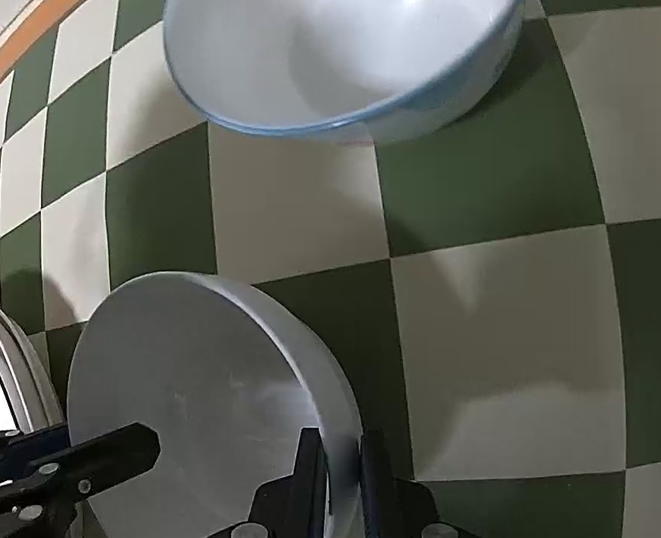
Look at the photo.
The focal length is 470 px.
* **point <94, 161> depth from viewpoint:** 24.4 cm
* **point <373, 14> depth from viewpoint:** 16.9 cm
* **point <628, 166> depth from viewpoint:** 13.0 cm
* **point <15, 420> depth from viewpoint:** 19.4 cm
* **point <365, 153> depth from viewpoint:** 17.1 cm
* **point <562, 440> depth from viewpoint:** 13.3 cm
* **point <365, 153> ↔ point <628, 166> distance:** 9.4 cm
